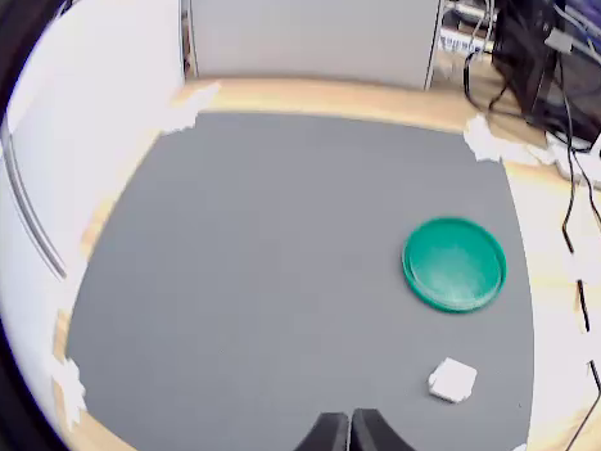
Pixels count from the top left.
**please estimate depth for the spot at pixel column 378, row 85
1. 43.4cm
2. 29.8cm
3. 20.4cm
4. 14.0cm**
1. 43.4cm

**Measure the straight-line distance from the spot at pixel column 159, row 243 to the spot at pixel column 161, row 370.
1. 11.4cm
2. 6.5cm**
1. 11.4cm

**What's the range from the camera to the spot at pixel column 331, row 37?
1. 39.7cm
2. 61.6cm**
1. 39.7cm

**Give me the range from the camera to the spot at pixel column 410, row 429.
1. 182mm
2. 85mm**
1. 182mm

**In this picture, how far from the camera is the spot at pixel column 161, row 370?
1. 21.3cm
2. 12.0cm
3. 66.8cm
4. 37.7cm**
1. 21.3cm

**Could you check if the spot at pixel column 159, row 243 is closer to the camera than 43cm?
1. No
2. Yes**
2. Yes

